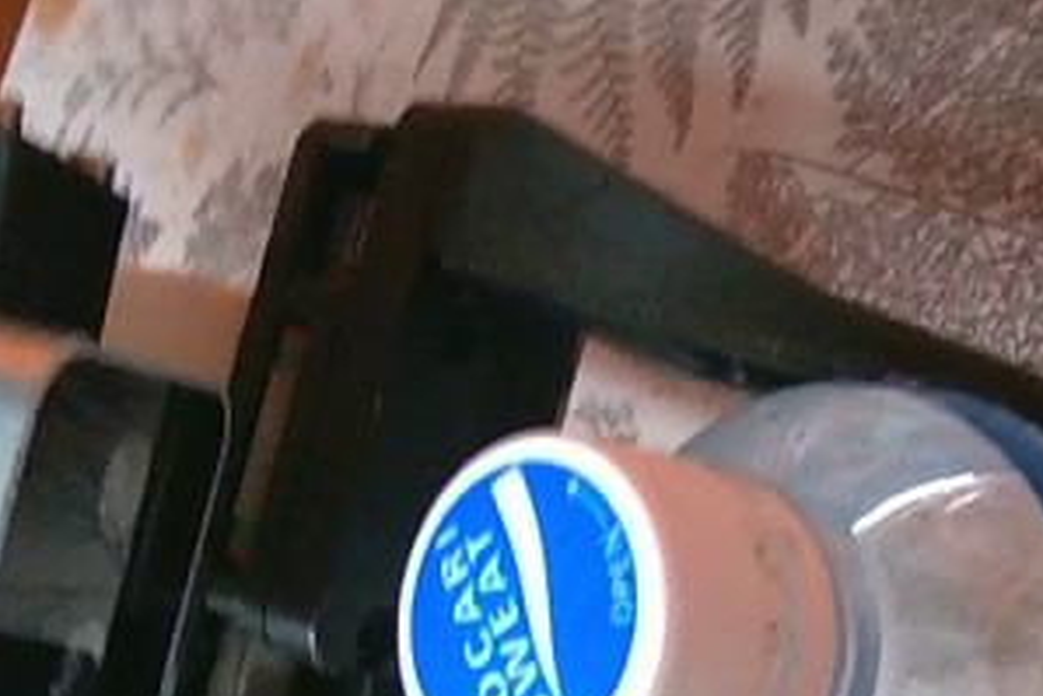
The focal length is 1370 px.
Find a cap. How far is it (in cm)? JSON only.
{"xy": [621, 631], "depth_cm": 10.0}
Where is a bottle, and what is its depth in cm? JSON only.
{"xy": [869, 652], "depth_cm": 12.0}
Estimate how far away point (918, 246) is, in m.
0.279
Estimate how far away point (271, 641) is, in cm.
16.7
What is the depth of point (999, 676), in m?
0.124
